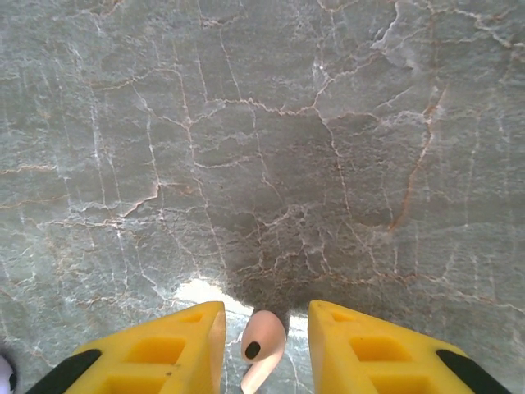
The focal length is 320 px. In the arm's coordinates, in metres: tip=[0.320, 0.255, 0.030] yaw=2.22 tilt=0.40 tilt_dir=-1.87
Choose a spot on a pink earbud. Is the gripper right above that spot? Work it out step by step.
Pink earbud: pixel (263, 344)
Going straight down, the gripper lands at: (270, 308)
Error right in the picture ≈ 0.000 m
Error up in the picture ≈ -0.006 m
Picture right, in the arm's axes = (cos(yaw), sin(yaw)) = (cos(2.22), sin(2.22)) = (-0.605, 0.797)
Picture up, in the arm's axes = (-sin(yaw), cos(yaw)) = (-0.797, -0.605)
Move = error right × picture right + error up × picture up = 0.000 × (-0.605, 0.797) + (-0.006) × (-0.797, -0.605) = (0.005, 0.004) m
Target = tip + move = (0.320, 0.255) + (0.005, 0.004) = (0.325, 0.259) m
Length of the move = √(0.005² + 0.004²) = 0.006 m
Lined up (within 0.02 m)? 0.006 < 0.02, so yes
